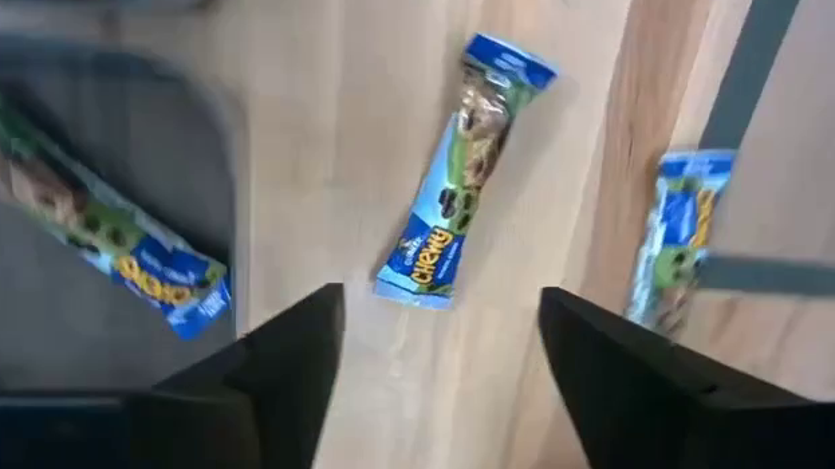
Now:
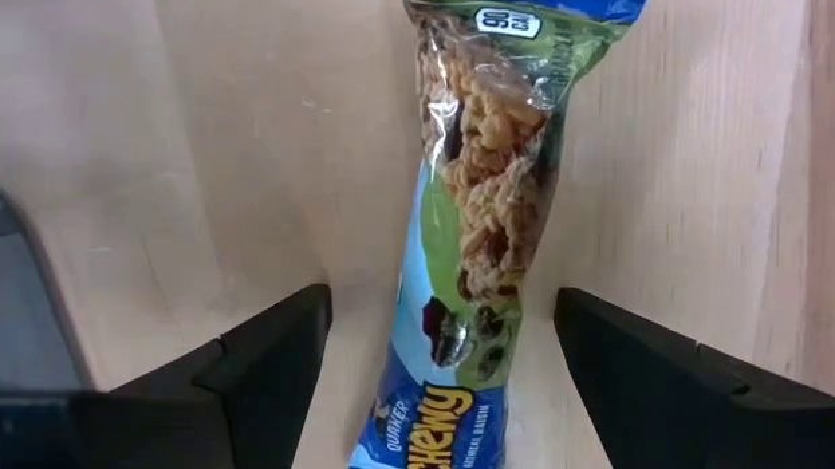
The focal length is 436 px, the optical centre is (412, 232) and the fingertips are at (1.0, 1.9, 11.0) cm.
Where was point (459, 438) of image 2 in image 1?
[440, 259]
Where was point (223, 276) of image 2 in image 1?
[334, 170]
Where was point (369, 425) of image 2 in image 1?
[394, 253]
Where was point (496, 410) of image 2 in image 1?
[460, 247]
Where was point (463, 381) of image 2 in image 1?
[450, 227]
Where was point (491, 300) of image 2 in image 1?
[471, 191]
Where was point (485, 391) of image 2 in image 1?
[458, 236]
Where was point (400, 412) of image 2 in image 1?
[417, 242]
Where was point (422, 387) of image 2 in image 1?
[432, 229]
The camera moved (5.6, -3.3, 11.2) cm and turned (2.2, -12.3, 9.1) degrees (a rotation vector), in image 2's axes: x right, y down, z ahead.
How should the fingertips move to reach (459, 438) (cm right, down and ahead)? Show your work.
Match in image 1: (440, 259)
Lens distortion: small
Without the rotation = (440, 259) rotated by (-2.2, 12.3, -9.1) degrees = (542, 265)
Shift in y = 265 − 438 = -173 px
Pixels from centre = 265 − 232 = 33 px
Depth = (focal length × move down − pixels from centre × move ahead) / shift = (436 × (-3.3) − 33 × 11.2) / (-173) = (-1438.8 − 369.6) / (-173) = -1808.4 / (-173) = 10.5 cm
Right of the camera = (x − centre x) × depth / focal length = (459 − 412) × 10.5 / 436 = 1.1 cm
Down from the camera = (y − centre y) × depth / focal length = (438 − 232) × 10.5 / 436 = 5.0 cm
From the fingertips = (right, down, depth) − fingertips = (1.1, 5.0, 10.5) − (1.0, 1.9, 11.0) = (0.1, 3.1, -0.5) cm
Between the fingers? no
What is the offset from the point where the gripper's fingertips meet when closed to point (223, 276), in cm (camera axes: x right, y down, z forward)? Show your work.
Match in image 1: (334, 170)
Lens distortion: small
Without the rotation = (334, 170) rotated by (-2.2, 12.3, -9.1) degrees = (421, 193)
Shift in x = 421 − 223 = 198 px
Pixels from centre = 421 − 412 = 9 px
Depth = (focal length × move right − pixels from centre × move ahead) / shift = (436 × 5.6 − 9 × 11.2) / 198 = (2441.6 − 100.8) / 198 = 2340.8 / 198 = 11.8 cm
Right of the camera = (x − centre x) × depth / focal length = (223 − 412) × 11.8 / 436 = -5.1 cm
Down from the camera = (y − centre y) × depth / focal length = (276 − 232) × 11.8 / 436 = 1.2 cm
From the fingertips = (right, down, depth) − fingertips = (-5.1, 1.2, 11.8) − (1.0, 1.9, 11.0) = (-6.1, -0.7, 0.8) cm
Between the fingers? no
